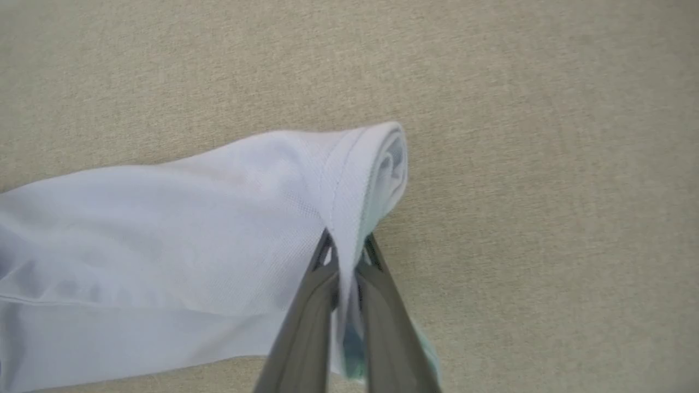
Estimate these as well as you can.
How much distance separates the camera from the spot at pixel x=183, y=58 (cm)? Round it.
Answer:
About 21 cm
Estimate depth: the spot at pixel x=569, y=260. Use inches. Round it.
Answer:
About 6 in
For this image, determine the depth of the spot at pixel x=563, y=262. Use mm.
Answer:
About 155 mm
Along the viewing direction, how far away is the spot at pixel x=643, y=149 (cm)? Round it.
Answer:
About 15 cm
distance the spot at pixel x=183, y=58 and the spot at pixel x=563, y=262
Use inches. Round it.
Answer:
About 12 in
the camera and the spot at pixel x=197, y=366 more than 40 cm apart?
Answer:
No
